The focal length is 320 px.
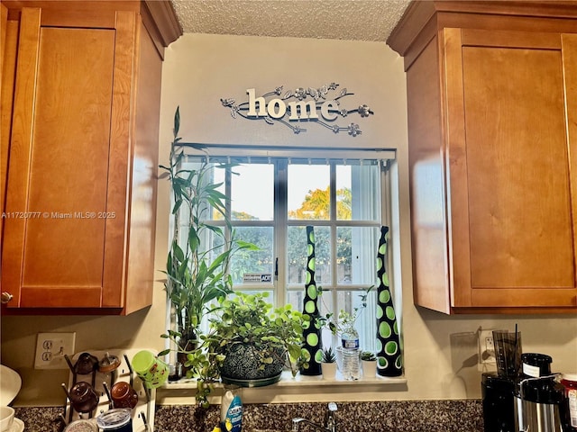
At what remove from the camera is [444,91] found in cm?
116

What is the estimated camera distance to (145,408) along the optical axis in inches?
48.4

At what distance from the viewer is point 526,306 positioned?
110 cm

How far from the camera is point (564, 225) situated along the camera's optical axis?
3.69ft

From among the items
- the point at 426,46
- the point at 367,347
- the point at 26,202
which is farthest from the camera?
the point at 367,347

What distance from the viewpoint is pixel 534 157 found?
1.14m

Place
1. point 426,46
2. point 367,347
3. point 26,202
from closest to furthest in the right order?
point 26,202 → point 426,46 → point 367,347

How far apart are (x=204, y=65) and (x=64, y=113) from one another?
2.03 ft

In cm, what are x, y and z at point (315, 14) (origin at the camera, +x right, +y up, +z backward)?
(11, 83, -133)

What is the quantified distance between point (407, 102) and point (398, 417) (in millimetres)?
1349

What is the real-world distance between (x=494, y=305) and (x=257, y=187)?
1.05 m

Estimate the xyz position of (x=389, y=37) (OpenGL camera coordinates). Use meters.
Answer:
(0.46, 0.81, -1.47)

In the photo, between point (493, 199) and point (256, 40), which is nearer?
point (493, 199)

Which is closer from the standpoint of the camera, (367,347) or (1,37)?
(1,37)

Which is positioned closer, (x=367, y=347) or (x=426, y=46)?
(x=426, y=46)

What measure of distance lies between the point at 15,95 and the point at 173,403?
4.07 feet

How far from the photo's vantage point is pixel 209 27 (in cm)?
142

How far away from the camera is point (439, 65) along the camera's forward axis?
118cm

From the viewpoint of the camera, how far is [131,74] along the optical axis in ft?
3.59

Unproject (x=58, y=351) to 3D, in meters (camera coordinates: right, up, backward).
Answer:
(-0.90, -0.53, -1.27)

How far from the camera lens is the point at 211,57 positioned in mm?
1454

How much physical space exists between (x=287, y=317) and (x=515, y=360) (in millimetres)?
892

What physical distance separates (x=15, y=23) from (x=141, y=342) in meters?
1.23
